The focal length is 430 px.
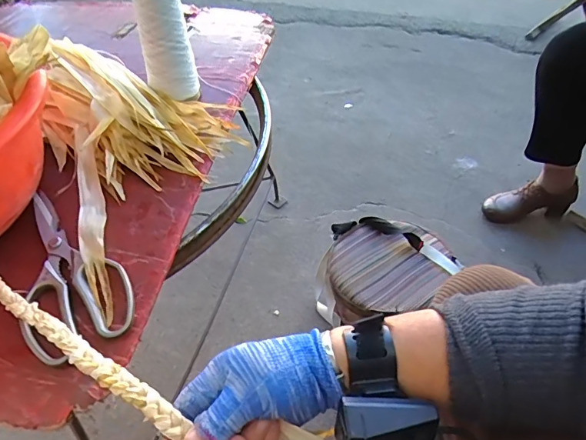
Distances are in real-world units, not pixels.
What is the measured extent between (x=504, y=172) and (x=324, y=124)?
56.2 centimetres

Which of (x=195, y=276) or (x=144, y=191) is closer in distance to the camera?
(x=144, y=191)

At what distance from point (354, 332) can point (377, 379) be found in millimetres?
37

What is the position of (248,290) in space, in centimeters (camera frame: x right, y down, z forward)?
(-10.2, 15.9, 97.6)

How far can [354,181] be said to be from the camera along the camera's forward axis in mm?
1199

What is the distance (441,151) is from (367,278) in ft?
2.226

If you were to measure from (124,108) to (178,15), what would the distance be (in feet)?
0.451

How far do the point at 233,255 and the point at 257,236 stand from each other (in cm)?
8.4

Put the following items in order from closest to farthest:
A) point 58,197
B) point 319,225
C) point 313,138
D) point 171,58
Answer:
point 58,197
point 171,58
point 319,225
point 313,138

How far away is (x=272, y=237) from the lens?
1.091 m

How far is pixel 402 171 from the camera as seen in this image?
121.0cm

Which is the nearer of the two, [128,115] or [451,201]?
[128,115]

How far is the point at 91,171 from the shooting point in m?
0.499

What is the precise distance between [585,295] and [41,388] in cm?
43.3

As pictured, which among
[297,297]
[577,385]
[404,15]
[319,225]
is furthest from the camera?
[404,15]

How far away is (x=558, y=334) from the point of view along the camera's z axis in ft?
0.970

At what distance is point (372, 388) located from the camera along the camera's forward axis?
1.037 feet

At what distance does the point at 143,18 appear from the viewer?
53.7 cm

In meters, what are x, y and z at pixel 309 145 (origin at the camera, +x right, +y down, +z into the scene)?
(0.050, -0.227, 1.309)

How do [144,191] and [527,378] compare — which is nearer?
[527,378]

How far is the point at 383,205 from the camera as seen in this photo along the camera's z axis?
3.775 feet

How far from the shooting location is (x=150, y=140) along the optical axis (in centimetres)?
53.3

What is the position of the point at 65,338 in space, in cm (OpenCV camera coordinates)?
(-18.5, 9.6, 35.1)
